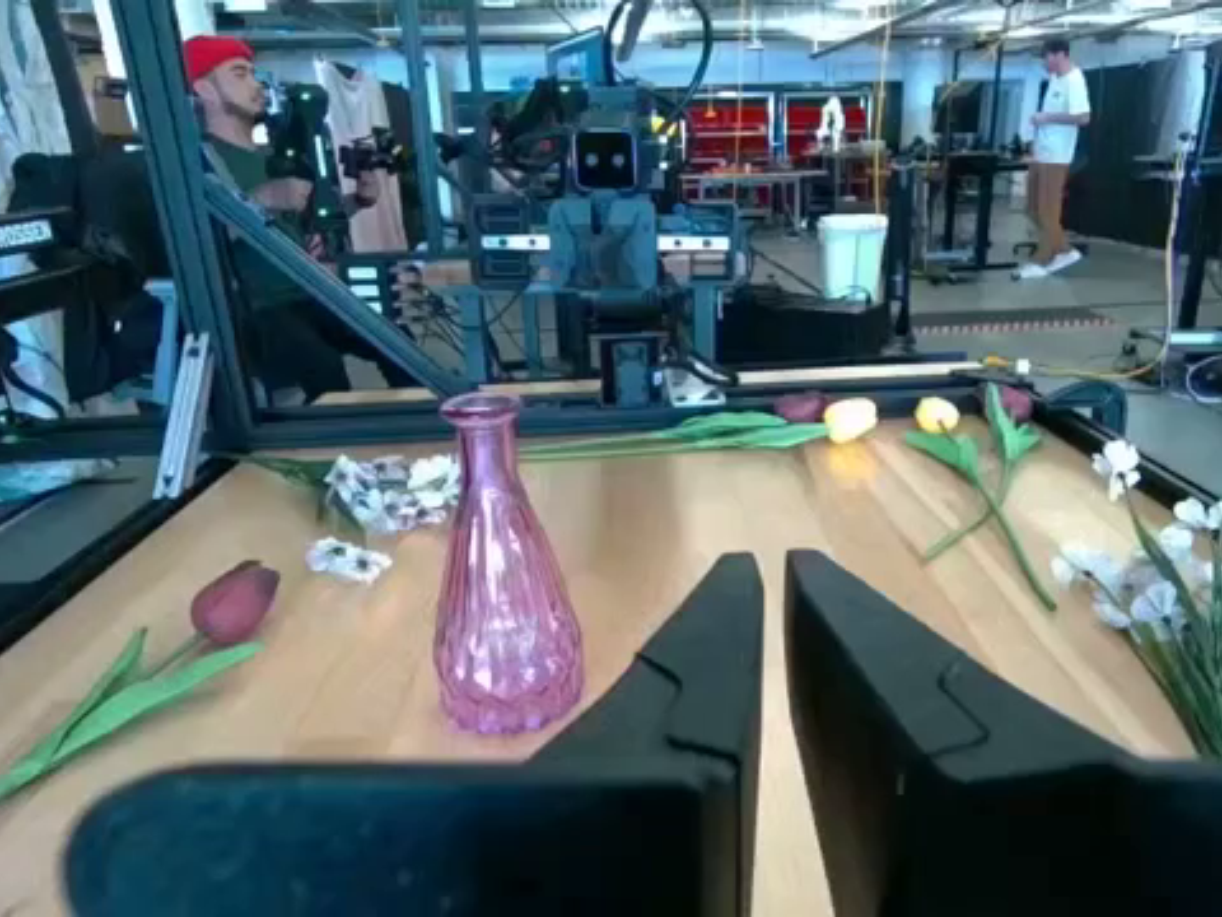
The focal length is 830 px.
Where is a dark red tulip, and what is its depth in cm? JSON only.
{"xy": [232, 602], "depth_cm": 44.5}
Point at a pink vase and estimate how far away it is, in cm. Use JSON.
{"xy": [510, 627], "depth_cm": 37.0}
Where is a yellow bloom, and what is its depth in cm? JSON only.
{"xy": [849, 416], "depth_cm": 70.6}
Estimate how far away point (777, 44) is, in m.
4.37
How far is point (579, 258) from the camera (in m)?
0.57
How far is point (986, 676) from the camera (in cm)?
7.0
